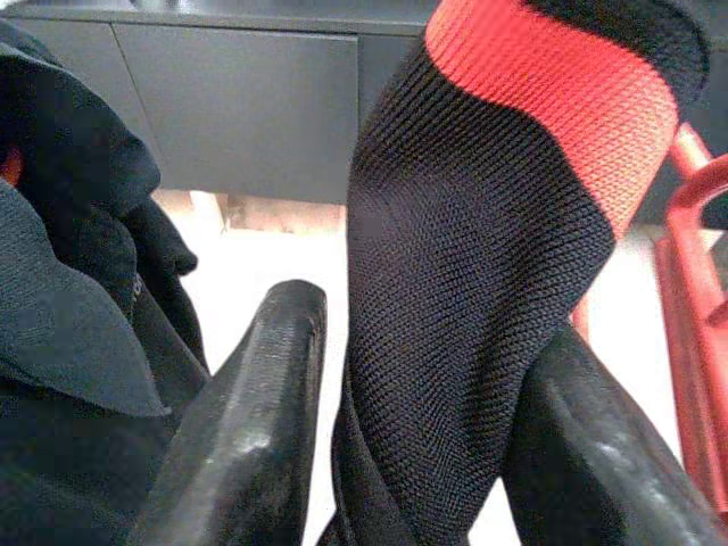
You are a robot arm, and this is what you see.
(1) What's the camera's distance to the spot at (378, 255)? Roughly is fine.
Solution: 7 cm.
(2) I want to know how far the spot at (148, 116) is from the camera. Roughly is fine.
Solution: 76 cm.
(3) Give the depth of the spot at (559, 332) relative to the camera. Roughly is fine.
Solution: 7 cm.
